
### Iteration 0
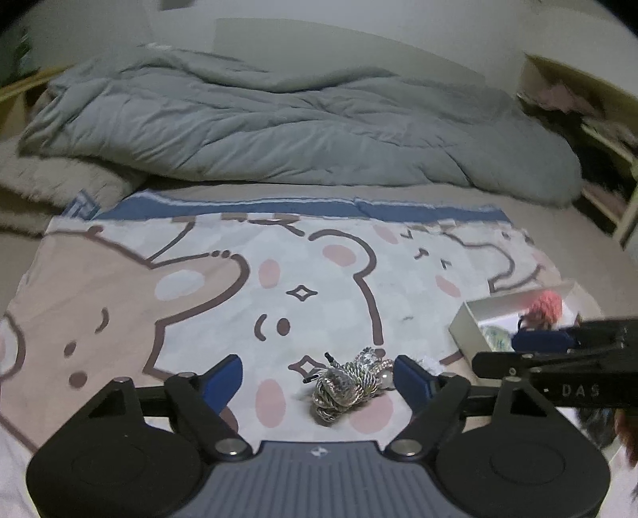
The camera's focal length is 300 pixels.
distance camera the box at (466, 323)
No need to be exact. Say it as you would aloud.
Thirteen inches.
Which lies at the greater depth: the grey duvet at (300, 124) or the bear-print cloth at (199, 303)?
The grey duvet.

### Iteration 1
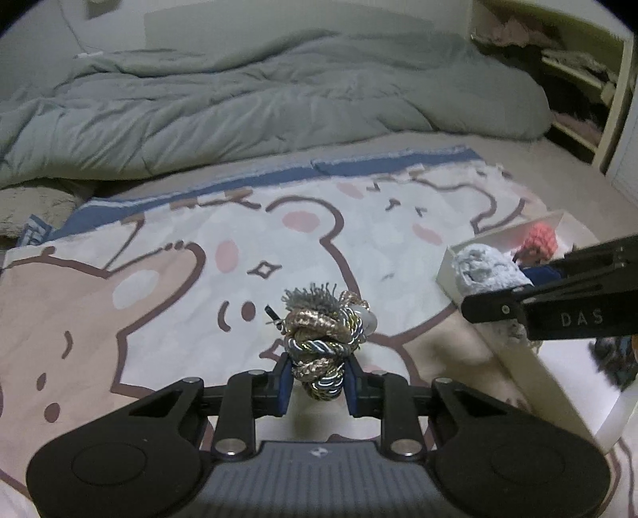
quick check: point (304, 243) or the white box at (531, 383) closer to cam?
The white box at (531, 383).
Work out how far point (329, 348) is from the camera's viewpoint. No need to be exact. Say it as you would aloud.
Five inches.
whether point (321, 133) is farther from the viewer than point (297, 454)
Yes.
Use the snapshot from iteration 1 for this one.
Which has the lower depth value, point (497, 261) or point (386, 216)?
Point (497, 261).
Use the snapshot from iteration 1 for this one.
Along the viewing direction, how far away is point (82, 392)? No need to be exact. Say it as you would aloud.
Eight inches.
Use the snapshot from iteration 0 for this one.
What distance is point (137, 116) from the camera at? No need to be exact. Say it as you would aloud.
Sixteen inches.
